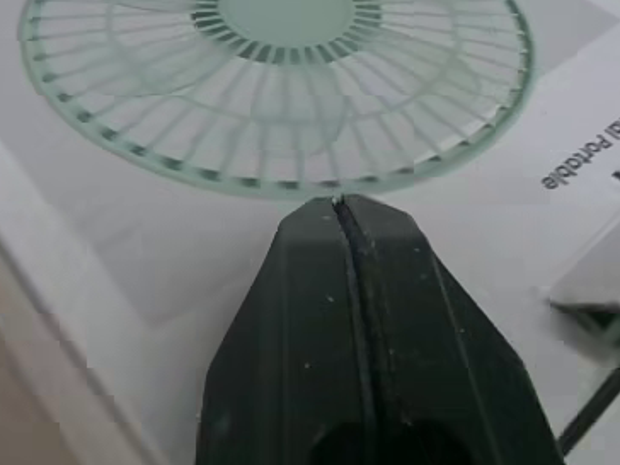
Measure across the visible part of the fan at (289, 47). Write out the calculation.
Actual size ~ 10.5 cm
Edge pixels: (22, 47), (530, 47)
Size in the image = 530 - 22 = 508 px
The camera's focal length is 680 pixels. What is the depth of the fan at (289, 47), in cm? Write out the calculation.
Distance = focal length * actual size / size in the image = 680 * 10.5 / 508 = 14.1 cm
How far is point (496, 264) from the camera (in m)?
0.11
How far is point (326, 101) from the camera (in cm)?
12.6
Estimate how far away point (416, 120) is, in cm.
12.5
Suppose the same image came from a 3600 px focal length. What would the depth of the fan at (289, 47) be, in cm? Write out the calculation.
Distance = focal length * actual size / size in the image = 3600 * 10.5 / 508 = 74.4 cm
